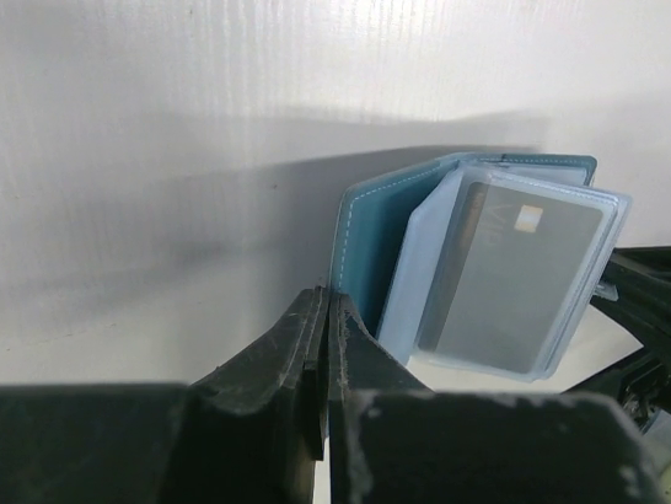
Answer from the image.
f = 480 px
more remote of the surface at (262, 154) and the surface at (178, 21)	The surface at (262, 154)
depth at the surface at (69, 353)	170 millimetres
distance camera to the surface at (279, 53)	163 millimetres
